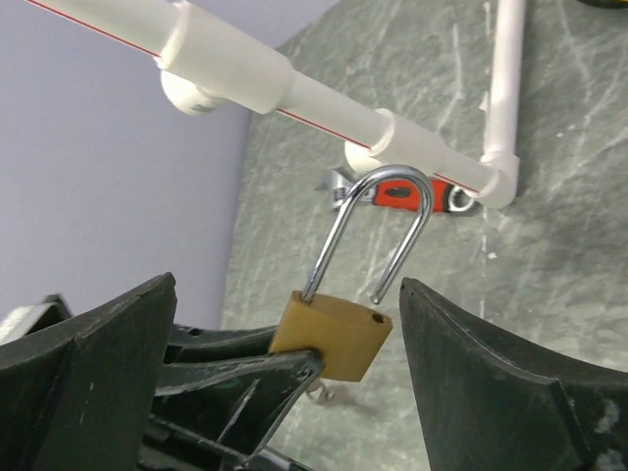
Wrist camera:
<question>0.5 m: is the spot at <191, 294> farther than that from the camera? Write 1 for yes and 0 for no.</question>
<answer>1</answer>
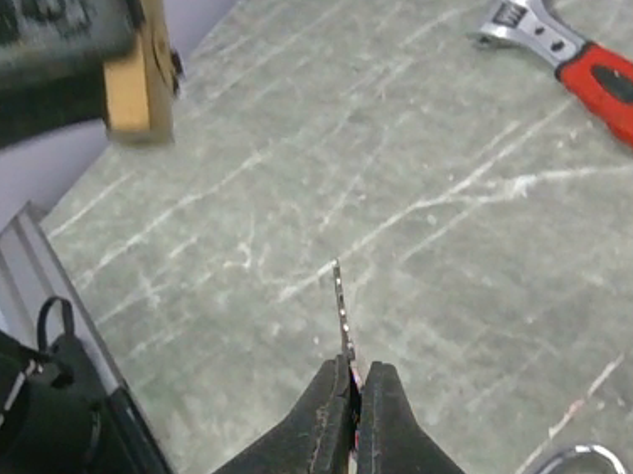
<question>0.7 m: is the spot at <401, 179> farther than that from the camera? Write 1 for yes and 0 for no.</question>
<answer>0</answer>
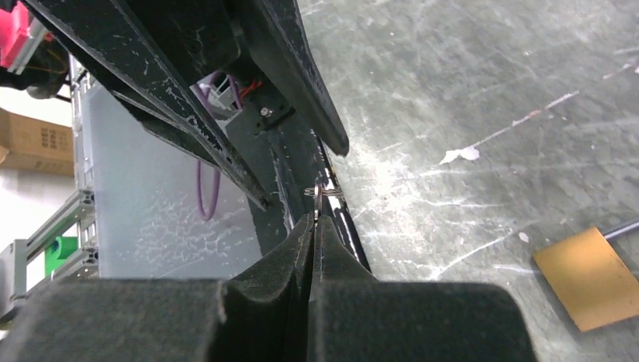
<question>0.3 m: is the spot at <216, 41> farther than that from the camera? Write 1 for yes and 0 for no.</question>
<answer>0</answer>
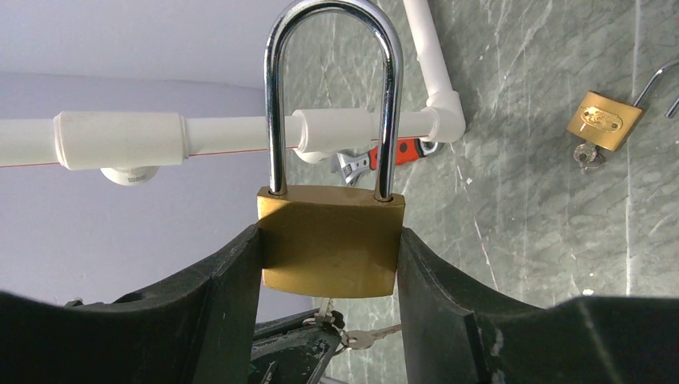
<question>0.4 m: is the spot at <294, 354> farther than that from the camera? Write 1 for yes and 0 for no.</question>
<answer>0</answer>
